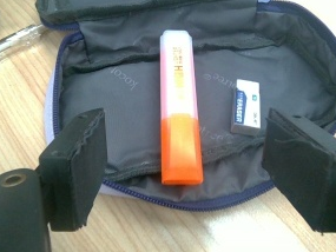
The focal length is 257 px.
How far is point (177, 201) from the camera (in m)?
0.142
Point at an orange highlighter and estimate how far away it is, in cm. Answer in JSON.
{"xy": [179, 111], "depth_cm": 16.6}
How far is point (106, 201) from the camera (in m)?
0.159
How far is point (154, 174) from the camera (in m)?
0.163
